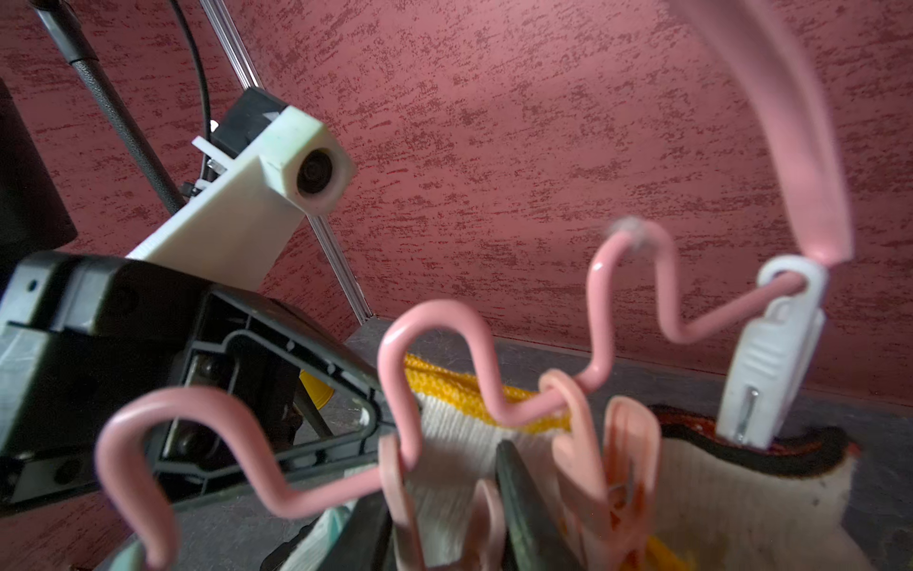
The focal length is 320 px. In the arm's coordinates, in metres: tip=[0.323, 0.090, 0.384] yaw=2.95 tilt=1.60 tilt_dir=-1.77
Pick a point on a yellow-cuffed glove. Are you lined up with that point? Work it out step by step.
Yellow-cuffed glove: at (459, 425)
Spot straight below the gripper: (452, 462)
Gap right in the image: about 0.004 m
Gap up in the image: about 0.007 m
Image right, in the arm's axes = (cos(yaw), sin(yaw)) = (cos(2.95), sin(2.95)) = (-0.982, 0.190)
Image up, in the arm's axes = (-sin(yaw), cos(yaw)) = (-0.190, -0.982)
Move = gap right * image right + gap up * image up = 0.004 * (-0.982, 0.190) + 0.007 * (-0.190, -0.982) = (-0.005, -0.006) m
Goal = tip + move = (0.323, 0.090) + (-0.005, -0.006) = (0.318, 0.084) m
Distance to move = sqrt((-0.005)^2 + (-0.006)^2) = 0.008 m
Lined up (within 0.02 m)? 0.008 < 0.02, so yes
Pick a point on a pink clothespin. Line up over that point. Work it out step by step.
Pink clothespin: at (395, 484)
Spot straight below the gripper: (452, 462)
Gap right in the image: about -0.009 m
Gap up in the image: about -0.016 m
Image right, in the arm's axes = (cos(yaw), sin(yaw)) = (cos(2.95), sin(2.95)) = (-0.982, 0.190)
Image up, in the arm's axes = (-sin(yaw), cos(yaw)) = (-0.190, -0.982)
Move = gap right * image right + gap up * image up = -0.009 * (-0.982, 0.190) + (-0.016) * (-0.190, -0.982) = (0.012, 0.014) m
Goal = tip + move = (0.323, 0.090) + (0.012, 0.014) = (0.335, 0.104) m
Distance to move = sqrt(0.012^2 + 0.014^2) = 0.018 m
Lined up before the move (within 0.02 m)? 0.018 < 0.02, so yes
